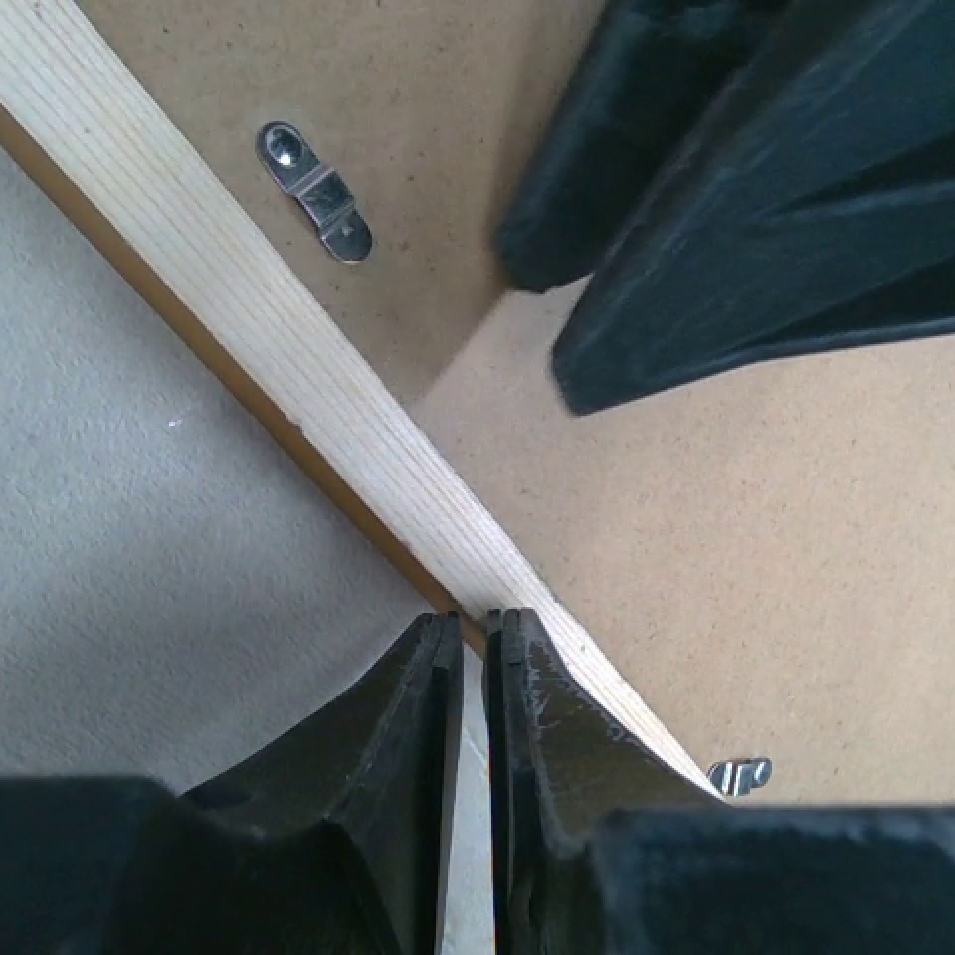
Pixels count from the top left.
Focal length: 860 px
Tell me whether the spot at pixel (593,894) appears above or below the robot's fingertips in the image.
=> below
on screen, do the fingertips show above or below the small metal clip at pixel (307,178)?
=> below
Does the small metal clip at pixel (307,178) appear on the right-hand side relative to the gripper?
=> nope
